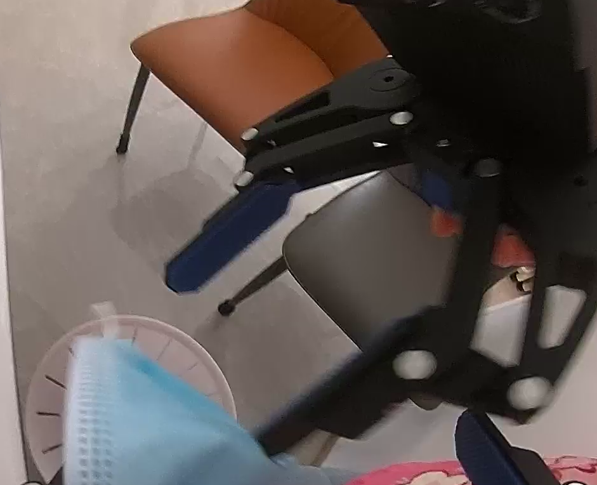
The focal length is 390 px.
Please determine whether the white slotted bin at column 184, row 359 is closer to the camera than the orange chair at column 241, row 61.
Yes.

Along the viewing direction, how far away is the grey chair at column 374, row 251? (in cm)
78.0 cm from the camera.

Please tell me the depth of the point at column 113, row 193 as seen from the camera. (in cm)
Maybe 104.5 cm.

How far does the point at column 97, row 36 lie from the point of view of this shot? (in cm)
Estimated at 125.5 cm.

